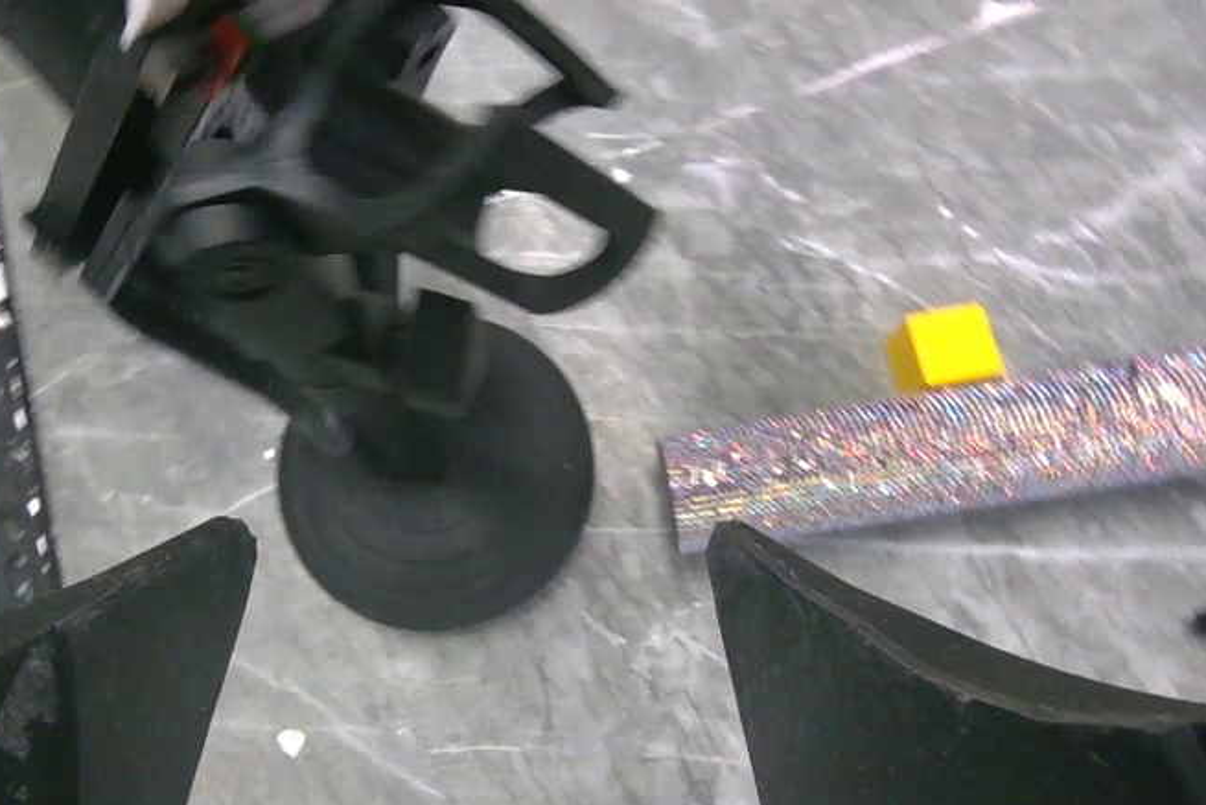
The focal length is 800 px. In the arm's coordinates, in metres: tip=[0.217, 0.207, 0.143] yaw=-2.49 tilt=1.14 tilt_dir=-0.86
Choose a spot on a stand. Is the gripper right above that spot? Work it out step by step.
Stand: at (437, 490)
Going straight down, the gripper lands at: (535, 590)
Gap right in the image ≈ -0.034 m
Gap up in the image ≈ 0.035 m
Image right, in the arm's axes = (cos(yaw), sin(yaw)) = (cos(-2.49), sin(-2.49)) = (-0.795, -0.606)
Image up, in the arm's axes = (-sin(yaw), cos(yaw)) = (0.606, -0.795)
Move = gap right × image right + gap up × image up = -0.034 × (-0.795, -0.606) + 0.035 × (0.606, -0.795) = (0.048, -0.007) m
New position = tip + move = (0.217, 0.207) + (0.048, -0.007) = (0.265, 0.200) m
Length of the move = √(0.048² + (-0.007)²) = 0.049 m
Lined up (within 0.02 m)? 0.049 ≥ 0.02, so no
